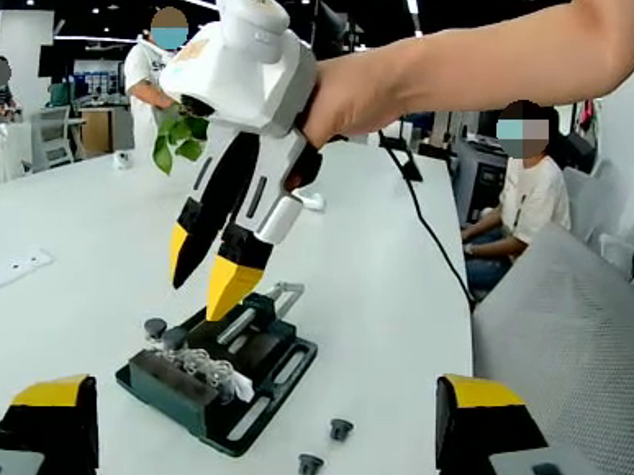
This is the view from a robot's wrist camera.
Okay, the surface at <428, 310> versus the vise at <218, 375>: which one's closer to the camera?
vise at <218, 375>
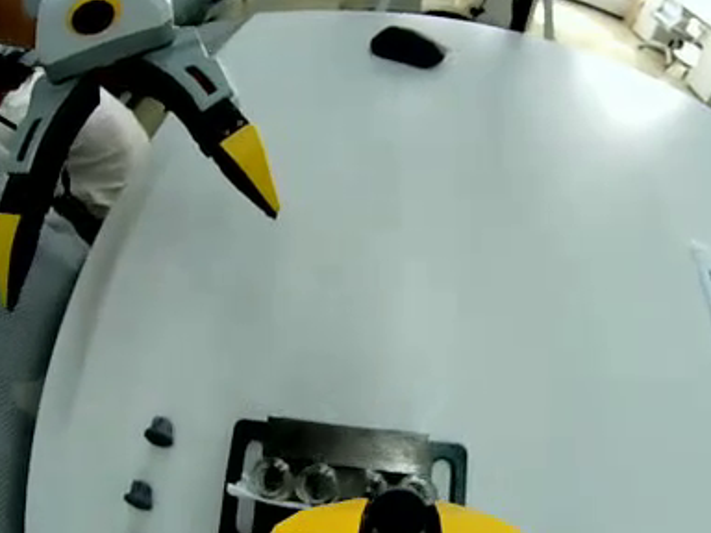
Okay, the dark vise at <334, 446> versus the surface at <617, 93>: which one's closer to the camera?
dark vise at <334, 446>
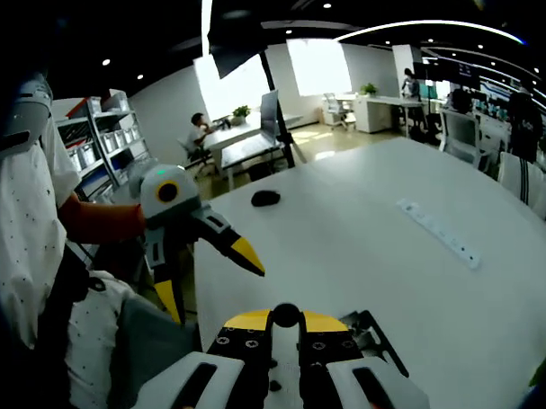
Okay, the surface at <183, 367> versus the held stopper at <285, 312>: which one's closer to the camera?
surface at <183, 367>
